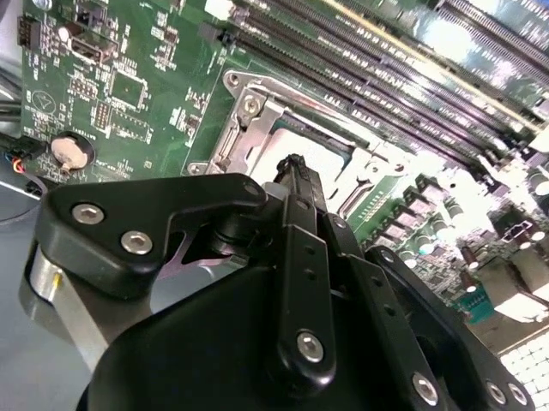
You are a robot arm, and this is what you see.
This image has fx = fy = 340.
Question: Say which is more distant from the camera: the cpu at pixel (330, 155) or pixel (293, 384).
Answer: cpu at pixel (330, 155)

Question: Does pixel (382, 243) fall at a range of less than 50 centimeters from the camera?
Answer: yes

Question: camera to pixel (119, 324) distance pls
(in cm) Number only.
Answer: 6.9

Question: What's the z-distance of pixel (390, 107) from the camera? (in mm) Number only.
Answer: 157

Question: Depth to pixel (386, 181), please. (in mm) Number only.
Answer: 184

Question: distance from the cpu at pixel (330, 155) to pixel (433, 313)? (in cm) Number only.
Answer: 9.1

